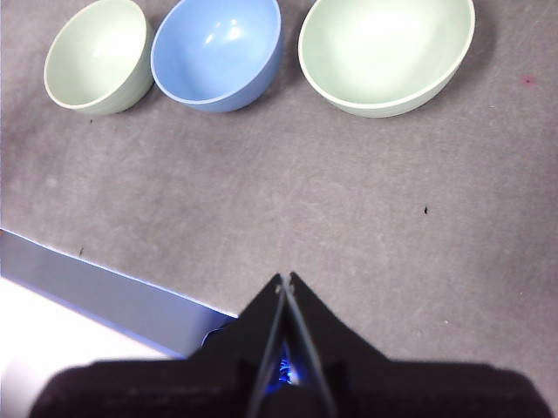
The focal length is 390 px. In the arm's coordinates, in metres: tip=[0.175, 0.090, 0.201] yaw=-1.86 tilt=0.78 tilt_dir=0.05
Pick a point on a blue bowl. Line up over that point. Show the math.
Blue bowl: at (218, 48)
Where the gripper would land: (359, 323)
Gap right in the image ≈ -0.136 m
Gap up in the image ≈ 0.289 m
Image right, in the arm's axes = (cos(yaw), sin(yaw)) = (cos(-1.86), sin(-1.86)) = (-0.285, -0.958)
Image up, in the arm's axes = (-sin(yaw), cos(yaw)) = (0.958, -0.285)
Move = gap right · image right + gap up · image up = -0.136 · (-0.285, -0.958) + 0.289 · (0.958, -0.285) = (0.316, 0.048) m
Goal = tip + move = (0.175, 0.090) + (0.316, 0.048) = (0.491, 0.138) m
Distance to move = √(0.316² + 0.048²) = 0.320 m
Lined up already (within 0.02 m)? 0.320 ≥ 0.02, so no
